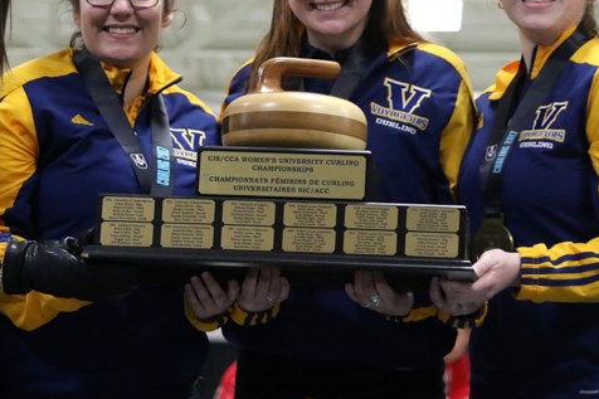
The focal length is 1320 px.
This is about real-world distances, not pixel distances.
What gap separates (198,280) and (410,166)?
19.1 inches

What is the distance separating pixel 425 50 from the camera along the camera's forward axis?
2.72m

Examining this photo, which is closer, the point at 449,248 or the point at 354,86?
the point at 449,248

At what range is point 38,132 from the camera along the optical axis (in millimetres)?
2733

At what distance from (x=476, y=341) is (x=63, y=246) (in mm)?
866

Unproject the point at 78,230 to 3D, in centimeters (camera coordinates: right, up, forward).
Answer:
(-44, -6, 267)

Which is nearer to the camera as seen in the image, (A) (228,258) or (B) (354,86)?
(A) (228,258)

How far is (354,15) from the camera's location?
2.69 meters

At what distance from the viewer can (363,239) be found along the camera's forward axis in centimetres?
224

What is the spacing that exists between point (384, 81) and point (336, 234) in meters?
0.54

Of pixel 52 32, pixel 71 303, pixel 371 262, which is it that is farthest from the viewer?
pixel 52 32

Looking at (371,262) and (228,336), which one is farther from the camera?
(228,336)

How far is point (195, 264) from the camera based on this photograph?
2.27 m

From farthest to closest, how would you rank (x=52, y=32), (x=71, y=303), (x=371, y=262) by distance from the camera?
(x=52, y=32) > (x=71, y=303) > (x=371, y=262)

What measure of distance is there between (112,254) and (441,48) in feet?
2.89

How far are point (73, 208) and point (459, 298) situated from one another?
0.83m

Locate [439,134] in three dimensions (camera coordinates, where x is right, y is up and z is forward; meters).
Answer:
(0.29, 0.13, 2.67)

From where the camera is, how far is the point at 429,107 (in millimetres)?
2659

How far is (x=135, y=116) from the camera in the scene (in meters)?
2.86

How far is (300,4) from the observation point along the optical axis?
8.85ft

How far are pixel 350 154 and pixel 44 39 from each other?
44.6 feet

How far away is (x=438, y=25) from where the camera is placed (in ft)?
33.2

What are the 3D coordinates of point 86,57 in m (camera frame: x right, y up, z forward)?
(-0.46, 0.30, 2.84)
